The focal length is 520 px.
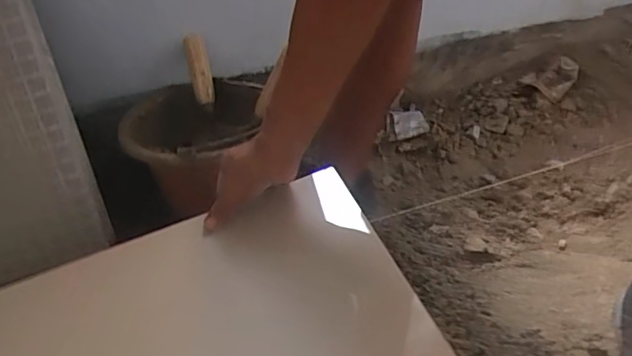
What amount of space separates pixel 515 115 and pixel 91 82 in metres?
0.79

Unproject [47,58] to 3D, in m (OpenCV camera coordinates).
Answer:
(-0.378, -0.168, 0.725)

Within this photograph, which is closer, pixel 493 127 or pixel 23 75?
pixel 23 75

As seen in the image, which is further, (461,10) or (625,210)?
(461,10)

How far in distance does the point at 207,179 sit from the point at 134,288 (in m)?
0.24

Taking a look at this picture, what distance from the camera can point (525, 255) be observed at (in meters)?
0.73

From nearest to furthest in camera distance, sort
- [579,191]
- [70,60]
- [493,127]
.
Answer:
[70,60]
[579,191]
[493,127]

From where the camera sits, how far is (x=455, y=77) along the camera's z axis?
3.588 feet

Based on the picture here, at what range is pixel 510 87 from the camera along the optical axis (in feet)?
3.66

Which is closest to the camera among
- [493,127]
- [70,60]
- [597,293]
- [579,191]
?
[597,293]

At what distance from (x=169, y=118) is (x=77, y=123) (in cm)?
14.5

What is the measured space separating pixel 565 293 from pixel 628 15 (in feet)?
2.57

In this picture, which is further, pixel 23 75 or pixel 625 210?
pixel 625 210

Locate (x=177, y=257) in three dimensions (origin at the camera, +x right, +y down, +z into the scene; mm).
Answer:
(-178, 102, 664)

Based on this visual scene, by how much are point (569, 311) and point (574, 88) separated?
596 mm

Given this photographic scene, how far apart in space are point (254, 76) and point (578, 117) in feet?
2.11

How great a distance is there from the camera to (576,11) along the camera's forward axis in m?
1.12

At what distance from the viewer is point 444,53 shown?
1.07 m

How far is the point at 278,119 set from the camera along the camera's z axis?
54.6cm

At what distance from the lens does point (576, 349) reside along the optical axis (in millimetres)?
605

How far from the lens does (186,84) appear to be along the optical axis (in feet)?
2.96

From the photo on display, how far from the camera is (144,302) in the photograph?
2.120 feet

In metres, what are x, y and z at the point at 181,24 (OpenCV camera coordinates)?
(-0.234, -0.267, 0.896)
